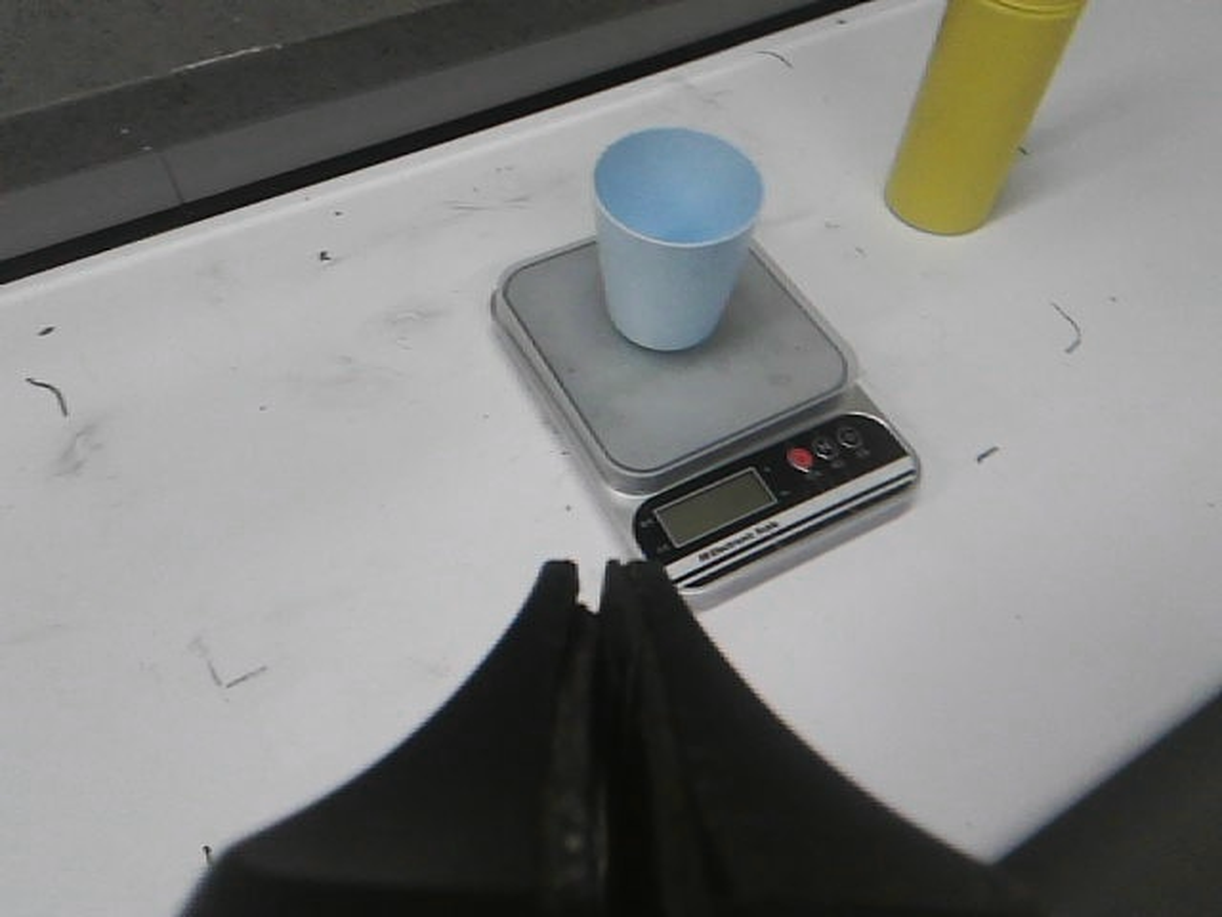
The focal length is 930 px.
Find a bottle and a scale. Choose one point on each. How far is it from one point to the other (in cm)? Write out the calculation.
Bottle: at (995, 58), depth ≈ 47.1 cm
Scale: at (736, 453), depth ≈ 43.9 cm
Difference across the image ≈ 23.7 cm
Depth difference = 47.1 - 43.9 = 3.2 cm
Straight-line distance = √(difference across the image² + depth difference²) = √(23.7² + 3.2²) = 23.9 cm
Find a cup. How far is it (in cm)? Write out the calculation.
Position in the image: (676, 191)
Edge pixels: (678, 128), (678, 348)
Size in pixels = 348 - 128 = 220 px
Actual size ≈ 10.0 cm
Depth = focal length × actual size / size in pixels = 930 × 10.0 / 220 = 42.3 cm
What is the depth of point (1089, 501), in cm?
45.8
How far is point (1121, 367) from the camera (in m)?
0.51
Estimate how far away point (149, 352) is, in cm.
49.0
